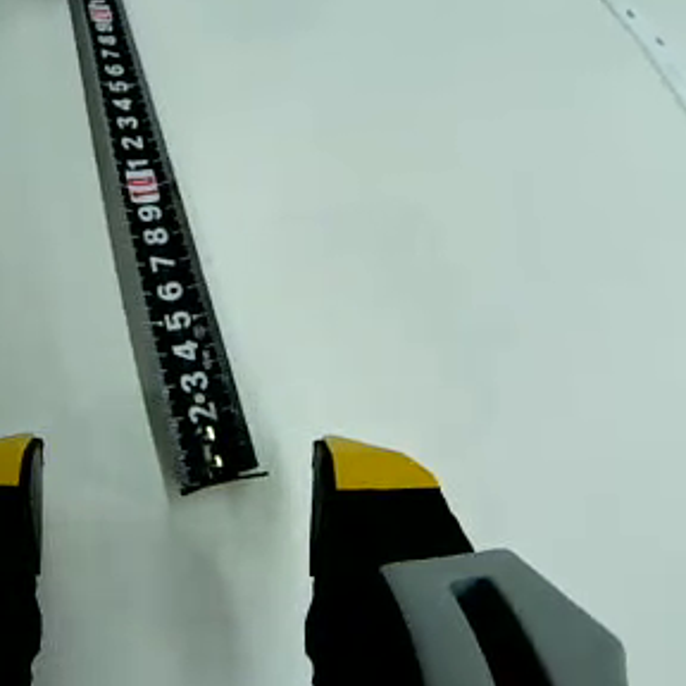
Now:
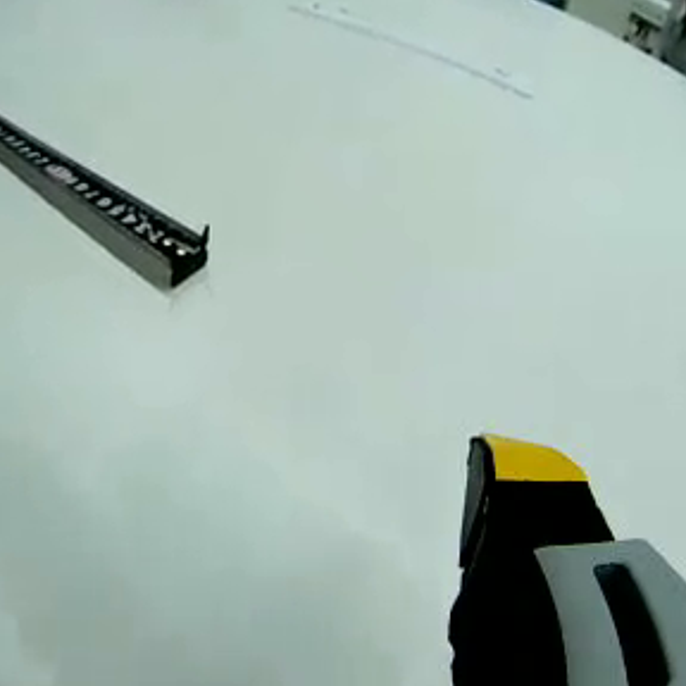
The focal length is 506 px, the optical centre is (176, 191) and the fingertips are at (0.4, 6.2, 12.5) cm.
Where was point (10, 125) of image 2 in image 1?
[124, 23]
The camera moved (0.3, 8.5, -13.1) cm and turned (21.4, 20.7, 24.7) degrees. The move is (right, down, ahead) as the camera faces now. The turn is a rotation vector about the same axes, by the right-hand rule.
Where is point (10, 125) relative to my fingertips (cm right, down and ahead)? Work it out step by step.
Match in image 1: (124, 23)
Lens distortion: small
With the camera's turn undone = (124, 23) rotated by (-21.4, -20.7, -24.7) degrees = (-99, 288)
Shift in y = 288 - 125 = 163 px
Pixels from centre = 288 - 191 = 97 px
Depth = (focal length * move down - pixels from centre * move ahead) / shift = (506 * 8.5 - 97 * (-13.1)) / 163 = (4301 - (-1270.7)) / 163 = 5571.7 / 163 = 34.2 cm
Right of the camera ≈ -11.7 cm
Down from the camera ≈ -4.7 cm
Offset = (right, down, depth) - fingertips = (-11.7, -4.7, 34.2) - (0.4, 6.2, 12.5) = (-12.1, -10.9, 21.7) cm
Between the fingers? no
